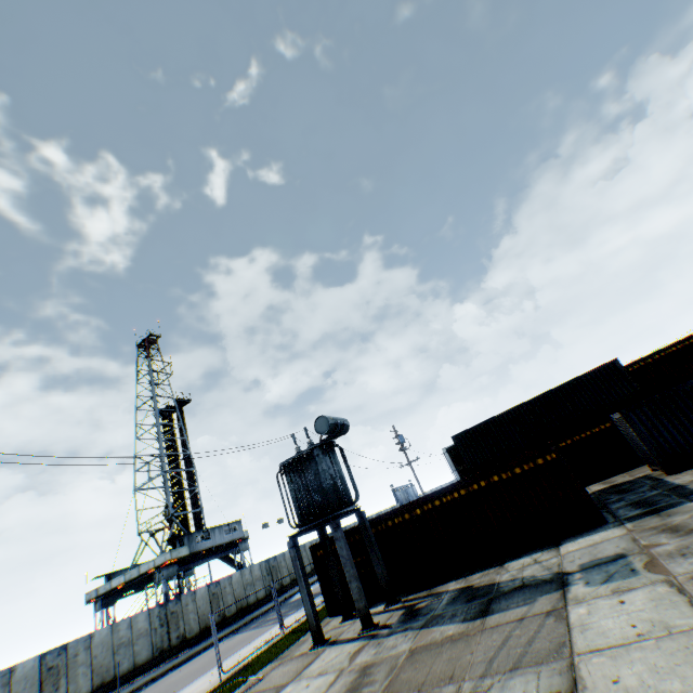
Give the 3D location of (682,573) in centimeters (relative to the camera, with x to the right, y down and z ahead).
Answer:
(656, 442, 676)

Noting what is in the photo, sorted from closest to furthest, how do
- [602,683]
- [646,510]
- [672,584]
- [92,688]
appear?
1. [602,683]
2. [672,584]
3. [646,510]
4. [92,688]

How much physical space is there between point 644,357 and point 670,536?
85.0ft

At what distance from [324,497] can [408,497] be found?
6280cm

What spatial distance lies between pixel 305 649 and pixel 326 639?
89cm

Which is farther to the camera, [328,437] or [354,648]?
[328,437]

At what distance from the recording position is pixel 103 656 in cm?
2091

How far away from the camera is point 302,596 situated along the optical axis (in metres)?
12.9

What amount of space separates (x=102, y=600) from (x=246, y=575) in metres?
15.2

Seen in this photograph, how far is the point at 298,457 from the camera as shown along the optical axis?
14602mm

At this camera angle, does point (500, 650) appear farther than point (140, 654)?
No

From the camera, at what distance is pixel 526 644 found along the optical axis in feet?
21.7

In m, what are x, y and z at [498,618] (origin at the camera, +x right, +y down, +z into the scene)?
(3.62, 6.47, 8.23)

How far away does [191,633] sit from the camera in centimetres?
2539

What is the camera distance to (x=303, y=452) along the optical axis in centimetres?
1491

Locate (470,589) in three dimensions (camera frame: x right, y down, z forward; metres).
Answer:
(4.00, 7.85, 11.19)

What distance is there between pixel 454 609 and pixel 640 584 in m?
5.04

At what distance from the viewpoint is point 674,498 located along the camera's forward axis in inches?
451

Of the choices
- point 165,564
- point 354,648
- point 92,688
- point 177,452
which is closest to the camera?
point 354,648

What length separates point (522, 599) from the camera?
8742mm

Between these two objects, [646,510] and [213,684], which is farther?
[213,684]

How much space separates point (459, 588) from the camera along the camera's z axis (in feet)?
38.7

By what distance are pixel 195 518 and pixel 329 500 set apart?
3384 cm
